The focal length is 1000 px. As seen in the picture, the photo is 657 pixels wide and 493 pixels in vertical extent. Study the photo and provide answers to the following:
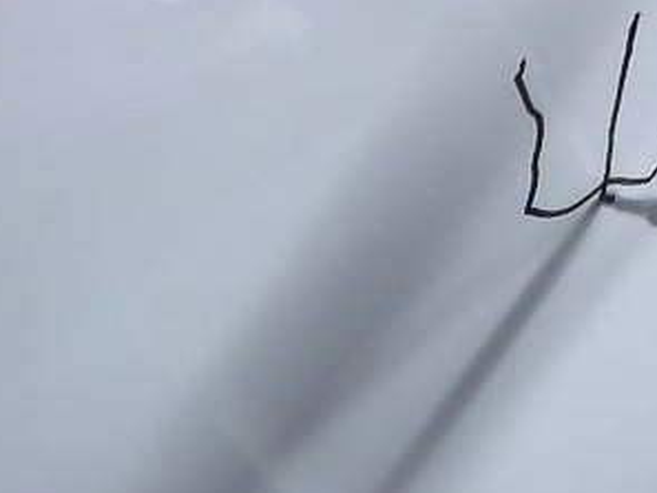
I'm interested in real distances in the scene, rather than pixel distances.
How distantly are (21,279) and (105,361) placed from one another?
0.120 feet

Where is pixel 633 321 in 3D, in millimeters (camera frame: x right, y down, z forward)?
(127, 31, 410)

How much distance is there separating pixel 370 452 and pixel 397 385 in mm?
29

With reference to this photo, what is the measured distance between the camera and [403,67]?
27.9cm

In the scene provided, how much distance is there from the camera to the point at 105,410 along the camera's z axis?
0.913 feet

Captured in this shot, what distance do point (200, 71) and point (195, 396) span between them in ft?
0.324

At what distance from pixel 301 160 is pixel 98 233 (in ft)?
0.190

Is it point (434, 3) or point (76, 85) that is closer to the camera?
point (76, 85)

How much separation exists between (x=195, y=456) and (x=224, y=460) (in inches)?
0.47

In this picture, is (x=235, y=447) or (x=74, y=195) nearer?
(x=74, y=195)

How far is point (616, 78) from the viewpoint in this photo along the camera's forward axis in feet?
1.083

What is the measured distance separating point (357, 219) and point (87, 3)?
10.4 cm

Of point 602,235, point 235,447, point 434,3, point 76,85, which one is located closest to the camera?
point 76,85

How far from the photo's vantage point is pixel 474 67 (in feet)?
0.962

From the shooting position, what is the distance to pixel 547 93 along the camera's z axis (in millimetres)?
315

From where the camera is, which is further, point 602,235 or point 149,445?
point 602,235

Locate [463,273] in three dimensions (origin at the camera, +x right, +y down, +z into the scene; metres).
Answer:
(0.045, 0.009, 0.335)

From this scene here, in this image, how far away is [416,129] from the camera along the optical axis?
293 millimetres

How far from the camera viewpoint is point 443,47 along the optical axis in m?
0.283

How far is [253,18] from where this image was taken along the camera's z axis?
0.247 meters

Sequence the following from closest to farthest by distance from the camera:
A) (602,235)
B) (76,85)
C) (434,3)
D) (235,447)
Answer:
(76,85) < (434,3) < (235,447) < (602,235)

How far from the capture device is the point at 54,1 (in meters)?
0.219

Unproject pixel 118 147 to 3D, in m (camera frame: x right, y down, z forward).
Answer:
(-0.049, -0.023, 0.242)
